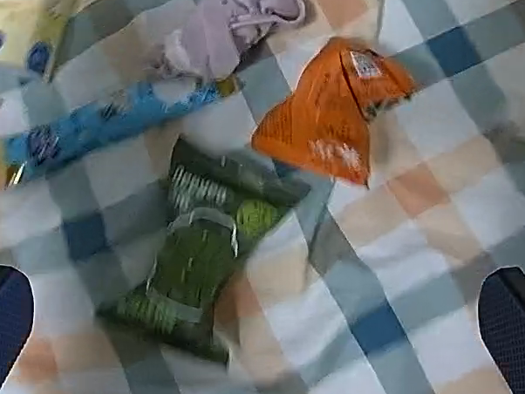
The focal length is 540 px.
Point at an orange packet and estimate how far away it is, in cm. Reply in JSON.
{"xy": [318, 128], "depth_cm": 31.2}
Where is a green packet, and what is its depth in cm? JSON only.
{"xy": [226, 203], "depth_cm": 31.9}
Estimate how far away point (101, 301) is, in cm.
32.8
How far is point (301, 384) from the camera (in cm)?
31.2
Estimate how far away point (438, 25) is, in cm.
35.8
